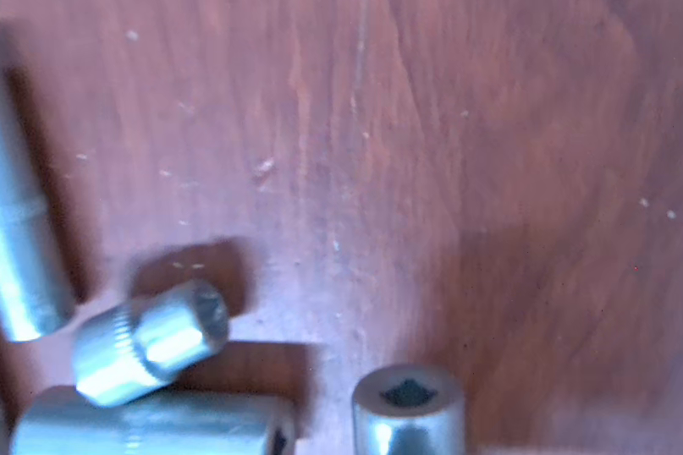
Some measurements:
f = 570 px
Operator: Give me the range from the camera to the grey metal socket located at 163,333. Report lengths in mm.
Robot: 94
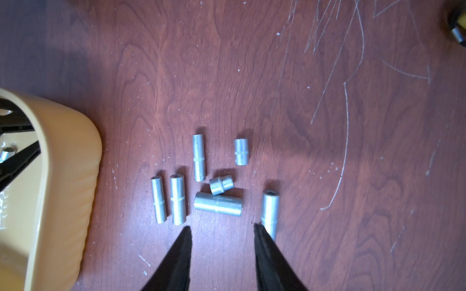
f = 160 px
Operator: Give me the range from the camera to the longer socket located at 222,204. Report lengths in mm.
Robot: 159
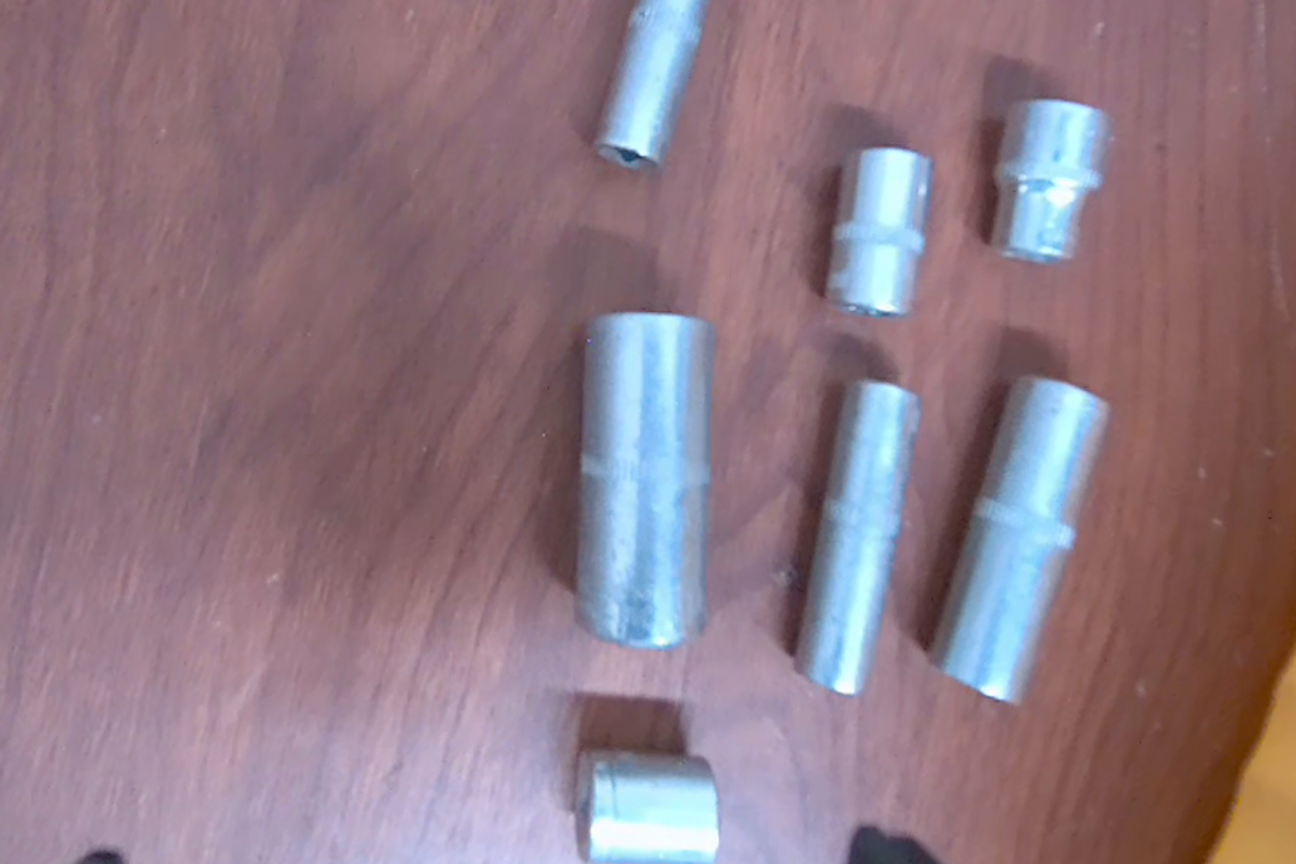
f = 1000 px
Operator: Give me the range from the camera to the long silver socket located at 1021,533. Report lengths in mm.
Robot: 159
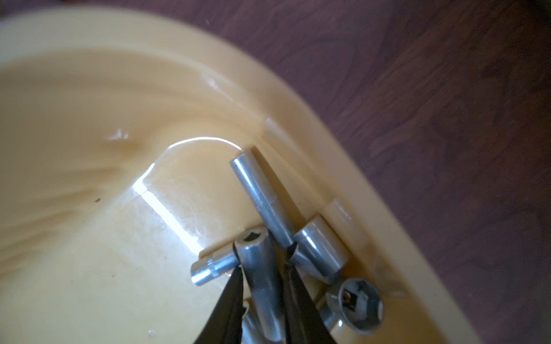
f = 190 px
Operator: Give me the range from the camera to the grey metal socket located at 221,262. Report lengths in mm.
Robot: 95
